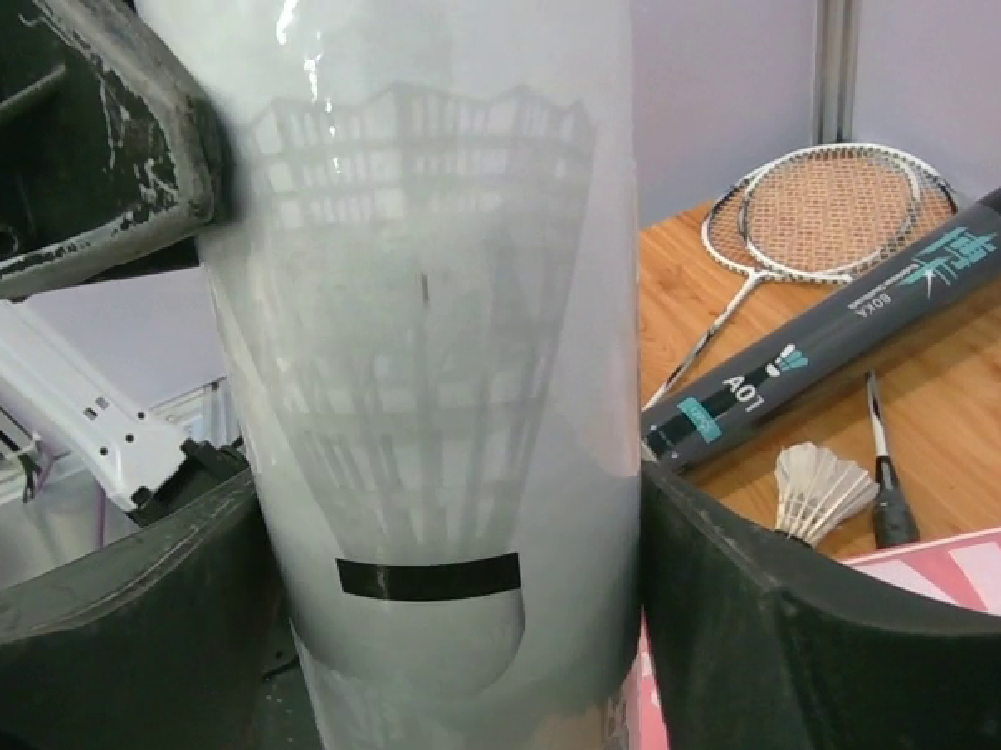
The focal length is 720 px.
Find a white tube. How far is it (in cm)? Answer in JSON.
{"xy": [424, 261], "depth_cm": 8.6}
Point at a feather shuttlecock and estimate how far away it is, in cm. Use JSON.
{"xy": [829, 488], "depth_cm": 46.9}
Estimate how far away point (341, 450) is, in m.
0.10
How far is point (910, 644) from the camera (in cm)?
5.6
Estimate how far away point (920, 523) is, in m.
0.48
